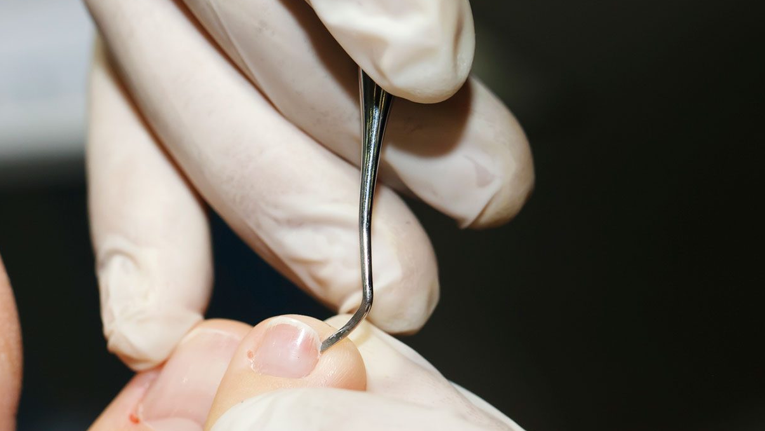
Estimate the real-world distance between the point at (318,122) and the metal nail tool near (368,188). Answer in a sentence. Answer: I get 0.7 inches.
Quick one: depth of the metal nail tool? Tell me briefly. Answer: Looks like 6.5 inches.
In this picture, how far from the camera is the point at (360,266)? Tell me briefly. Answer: 7.0 inches or so.
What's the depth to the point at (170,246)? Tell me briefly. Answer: 7.6 inches or so.
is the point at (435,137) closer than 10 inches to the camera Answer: Yes
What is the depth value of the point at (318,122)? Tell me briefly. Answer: Maybe 7.1 inches.
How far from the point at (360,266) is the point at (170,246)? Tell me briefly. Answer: About 1.3 inches, straight-line.
